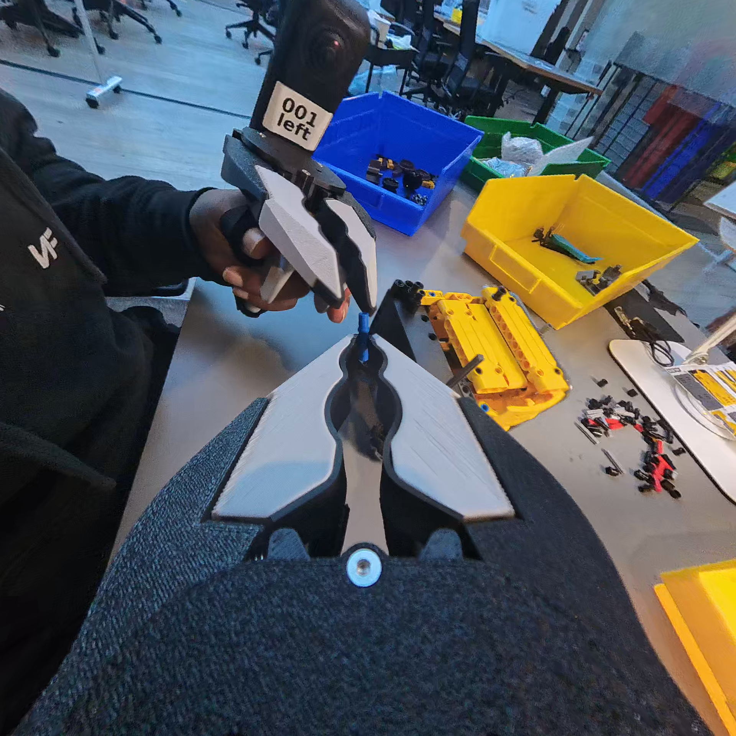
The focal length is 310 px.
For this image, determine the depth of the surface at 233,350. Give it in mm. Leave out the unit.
281
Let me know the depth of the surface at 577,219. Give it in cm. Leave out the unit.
57.6
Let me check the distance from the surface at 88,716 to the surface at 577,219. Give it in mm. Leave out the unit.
757
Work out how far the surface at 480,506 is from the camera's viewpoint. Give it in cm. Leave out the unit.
6.5
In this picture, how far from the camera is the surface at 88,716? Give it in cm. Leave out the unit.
3.8
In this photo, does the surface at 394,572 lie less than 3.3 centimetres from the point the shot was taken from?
No
